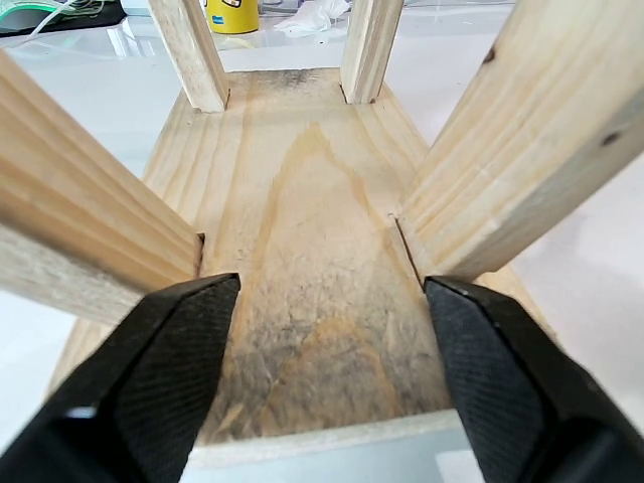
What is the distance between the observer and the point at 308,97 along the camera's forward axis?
207 millimetres

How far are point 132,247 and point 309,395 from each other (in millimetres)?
63

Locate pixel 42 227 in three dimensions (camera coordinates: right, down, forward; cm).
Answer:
(-5.7, -0.7, 6.0)

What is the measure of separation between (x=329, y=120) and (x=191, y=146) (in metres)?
0.081

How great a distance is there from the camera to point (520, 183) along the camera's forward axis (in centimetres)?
6.9

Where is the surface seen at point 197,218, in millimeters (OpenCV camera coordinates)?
(-56, -19, 130)

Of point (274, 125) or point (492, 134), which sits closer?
point (492, 134)

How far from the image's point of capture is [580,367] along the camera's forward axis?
0.184 feet

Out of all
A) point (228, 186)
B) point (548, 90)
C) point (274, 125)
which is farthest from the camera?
point (274, 125)

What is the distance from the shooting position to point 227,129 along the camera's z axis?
177 mm

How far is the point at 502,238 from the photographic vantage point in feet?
0.262

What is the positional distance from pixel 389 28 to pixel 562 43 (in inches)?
5.42

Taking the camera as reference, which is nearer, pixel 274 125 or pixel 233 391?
pixel 233 391

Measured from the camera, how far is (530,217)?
0.072m

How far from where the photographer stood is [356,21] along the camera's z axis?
0.592ft

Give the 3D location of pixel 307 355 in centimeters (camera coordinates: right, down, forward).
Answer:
(-0.6, 2.8, 9.0)

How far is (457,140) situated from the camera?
0.087 meters

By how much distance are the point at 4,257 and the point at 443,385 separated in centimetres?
10.7

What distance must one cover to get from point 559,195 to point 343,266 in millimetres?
66

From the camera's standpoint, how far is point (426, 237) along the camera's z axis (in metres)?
0.104

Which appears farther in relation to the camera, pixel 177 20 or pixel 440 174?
pixel 177 20

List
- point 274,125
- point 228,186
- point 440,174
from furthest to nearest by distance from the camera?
point 274,125
point 228,186
point 440,174
